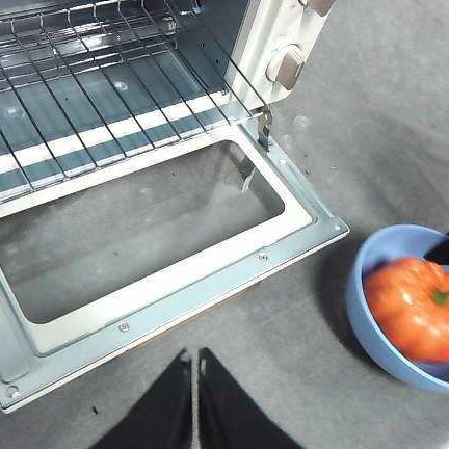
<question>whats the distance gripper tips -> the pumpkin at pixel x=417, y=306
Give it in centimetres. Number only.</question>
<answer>29.1</answer>
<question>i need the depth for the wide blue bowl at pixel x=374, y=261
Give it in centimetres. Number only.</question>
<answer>41.1</answer>
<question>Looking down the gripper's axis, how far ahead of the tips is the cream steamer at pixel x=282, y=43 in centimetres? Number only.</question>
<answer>34.1</answer>
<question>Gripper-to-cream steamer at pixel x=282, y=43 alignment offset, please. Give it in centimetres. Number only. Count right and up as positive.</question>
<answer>7.3, 9.5</answer>
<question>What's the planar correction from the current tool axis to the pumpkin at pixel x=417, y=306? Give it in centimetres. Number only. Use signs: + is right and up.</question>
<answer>16.7, -9.5</answer>
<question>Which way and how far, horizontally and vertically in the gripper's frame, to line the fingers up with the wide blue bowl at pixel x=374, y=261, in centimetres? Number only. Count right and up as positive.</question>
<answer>15.4, -8.2</answer>
